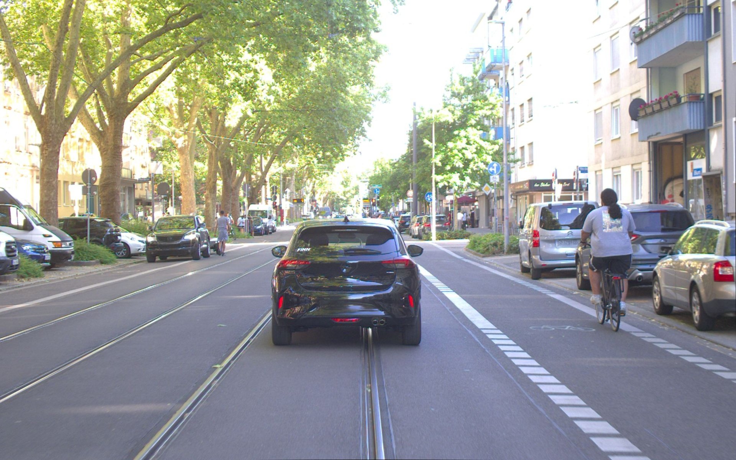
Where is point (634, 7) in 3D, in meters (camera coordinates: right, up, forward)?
(10.86, 8.72, 52.93)

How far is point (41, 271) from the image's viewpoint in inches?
1372

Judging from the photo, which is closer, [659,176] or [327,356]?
[327,356]

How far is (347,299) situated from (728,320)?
5.86 m

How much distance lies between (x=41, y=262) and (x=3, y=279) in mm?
2542

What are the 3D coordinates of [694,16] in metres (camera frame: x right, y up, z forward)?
(10.23, 6.46, 40.93)

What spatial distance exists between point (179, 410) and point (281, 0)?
41.6m

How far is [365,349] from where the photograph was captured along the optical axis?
14.6 m

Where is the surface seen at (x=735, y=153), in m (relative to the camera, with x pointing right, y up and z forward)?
(10.97, 2.13, 38.96)

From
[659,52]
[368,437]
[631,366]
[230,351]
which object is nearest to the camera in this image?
[368,437]

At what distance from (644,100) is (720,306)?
36.0 m

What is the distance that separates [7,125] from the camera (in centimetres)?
7829

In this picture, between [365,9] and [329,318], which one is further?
[365,9]

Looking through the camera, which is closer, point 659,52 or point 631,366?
point 631,366

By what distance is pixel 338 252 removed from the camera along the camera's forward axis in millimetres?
14241

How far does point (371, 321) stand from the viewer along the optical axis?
1403 cm

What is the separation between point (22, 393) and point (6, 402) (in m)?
0.56

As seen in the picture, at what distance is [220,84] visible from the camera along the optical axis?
75647 millimetres

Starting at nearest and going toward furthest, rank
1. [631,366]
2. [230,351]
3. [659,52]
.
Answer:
[631,366] < [230,351] < [659,52]

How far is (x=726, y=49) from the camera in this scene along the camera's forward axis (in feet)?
130

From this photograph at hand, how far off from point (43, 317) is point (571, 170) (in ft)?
203

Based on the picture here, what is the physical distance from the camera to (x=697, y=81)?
1840 inches

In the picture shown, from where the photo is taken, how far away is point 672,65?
4720 centimetres
